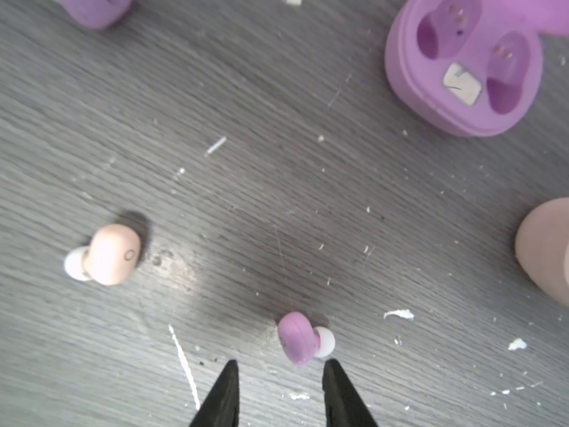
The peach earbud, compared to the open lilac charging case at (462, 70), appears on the left side in the image.
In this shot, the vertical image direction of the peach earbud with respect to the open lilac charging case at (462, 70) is down.
